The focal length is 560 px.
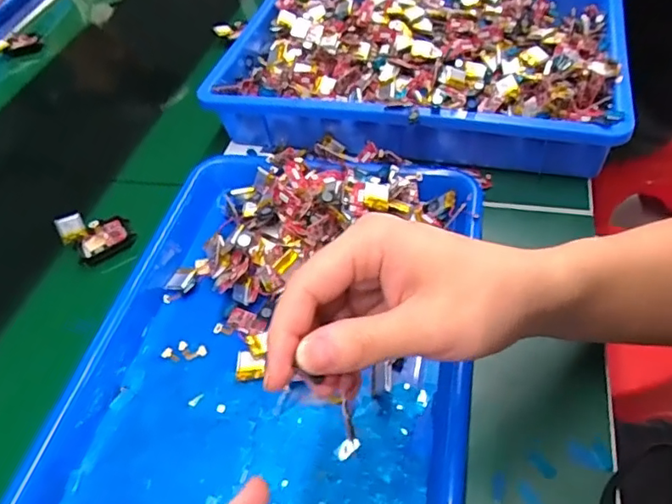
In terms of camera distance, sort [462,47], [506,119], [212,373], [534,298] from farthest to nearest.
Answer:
[462,47] → [506,119] → [212,373] → [534,298]

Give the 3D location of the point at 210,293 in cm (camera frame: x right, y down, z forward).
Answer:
(-9.4, 3.1, 43.2)

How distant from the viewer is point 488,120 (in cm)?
43.5

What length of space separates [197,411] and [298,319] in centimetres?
16.9

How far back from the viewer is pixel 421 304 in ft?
0.782

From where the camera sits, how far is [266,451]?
0.350 m

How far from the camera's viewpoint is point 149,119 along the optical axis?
1329mm

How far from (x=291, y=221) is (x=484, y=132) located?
17.4 centimetres

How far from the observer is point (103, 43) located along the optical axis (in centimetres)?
124.9

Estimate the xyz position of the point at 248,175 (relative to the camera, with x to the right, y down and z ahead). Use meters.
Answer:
(-0.076, -0.067, 0.490)

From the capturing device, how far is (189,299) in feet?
1.420

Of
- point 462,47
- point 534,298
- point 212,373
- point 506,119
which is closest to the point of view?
point 534,298

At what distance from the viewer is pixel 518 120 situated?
42.8 centimetres

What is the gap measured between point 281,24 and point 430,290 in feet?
1.415

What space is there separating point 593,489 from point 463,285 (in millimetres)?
169

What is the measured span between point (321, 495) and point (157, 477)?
0.332 feet

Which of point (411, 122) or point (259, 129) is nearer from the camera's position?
point (411, 122)

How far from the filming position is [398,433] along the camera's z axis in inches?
13.65

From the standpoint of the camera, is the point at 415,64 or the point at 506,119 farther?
the point at 415,64

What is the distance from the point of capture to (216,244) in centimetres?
44.7

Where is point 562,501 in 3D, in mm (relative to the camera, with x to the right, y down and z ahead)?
(128, 140, 315)

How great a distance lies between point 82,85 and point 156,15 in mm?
225
